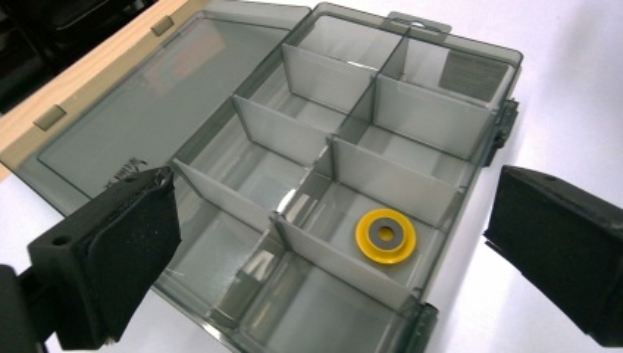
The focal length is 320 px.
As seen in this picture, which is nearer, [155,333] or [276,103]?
[155,333]

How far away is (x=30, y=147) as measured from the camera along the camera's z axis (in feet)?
0.74

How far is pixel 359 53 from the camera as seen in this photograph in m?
0.23

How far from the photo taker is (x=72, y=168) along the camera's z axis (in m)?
0.22

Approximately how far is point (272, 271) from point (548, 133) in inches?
7.24

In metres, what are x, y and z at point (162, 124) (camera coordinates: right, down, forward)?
(-0.107, -0.038, 0.229)

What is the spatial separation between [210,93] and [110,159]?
8.3 centimetres

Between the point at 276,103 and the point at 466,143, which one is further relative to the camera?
the point at 276,103

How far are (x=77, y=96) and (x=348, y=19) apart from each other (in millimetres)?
210

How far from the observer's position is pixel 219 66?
25.5 centimetres

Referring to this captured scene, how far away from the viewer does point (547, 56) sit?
8.95 inches

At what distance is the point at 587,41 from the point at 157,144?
0.32 metres

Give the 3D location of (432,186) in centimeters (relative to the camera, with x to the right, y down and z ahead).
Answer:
(5.4, 0.4, 14.2)

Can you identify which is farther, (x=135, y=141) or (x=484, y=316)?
(x=135, y=141)

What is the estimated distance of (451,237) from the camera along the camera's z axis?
12.6 cm

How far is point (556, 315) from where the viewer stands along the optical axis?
5.63 inches

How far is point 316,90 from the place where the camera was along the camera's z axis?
0.21m
